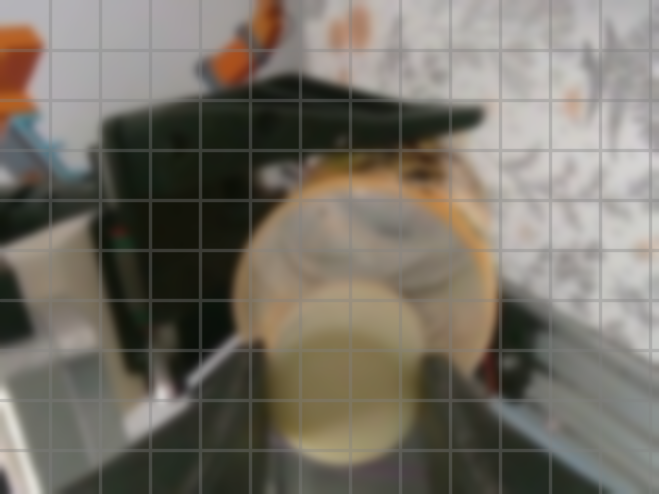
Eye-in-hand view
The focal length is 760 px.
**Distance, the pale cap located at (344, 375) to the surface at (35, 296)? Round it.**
The pale cap located at (344, 375) and the surface at (35, 296) are 9 centimeters apart.

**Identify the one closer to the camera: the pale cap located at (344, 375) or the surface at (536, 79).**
In the depth comparison of the pale cap located at (344, 375) and the surface at (536, 79), the closer one is the pale cap located at (344, 375).

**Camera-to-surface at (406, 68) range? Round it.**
The surface at (406, 68) lies at roughly 59 centimeters from the camera.

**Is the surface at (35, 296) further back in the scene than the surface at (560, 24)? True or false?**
false

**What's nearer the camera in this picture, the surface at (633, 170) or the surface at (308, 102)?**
Between the surface at (633, 170) and the surface at (308, 102), the lens is nearest to the surface at (308, 102).

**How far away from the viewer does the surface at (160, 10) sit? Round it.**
The scene depth at the surface at (160, 10) is 73 centimeters.

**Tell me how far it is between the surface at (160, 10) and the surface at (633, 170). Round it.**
Measured in 3D, the distance from the surface at (160, 10) to the surface at (633, 170) is 49 centimeters.

